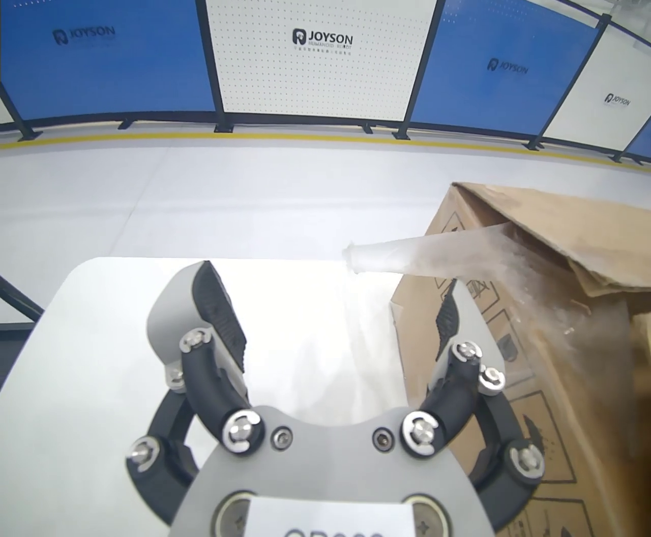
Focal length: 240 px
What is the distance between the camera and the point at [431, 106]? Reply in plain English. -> The point at [431, 106] lies at roughly 1947 mm from the camera.
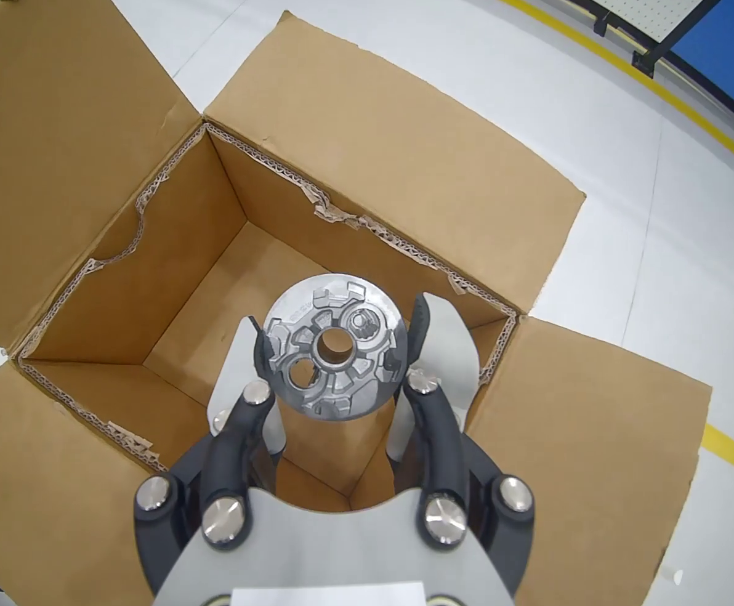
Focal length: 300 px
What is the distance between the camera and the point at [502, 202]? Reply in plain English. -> The point at [502, 202] lies at roughly 234 mm from the camera.
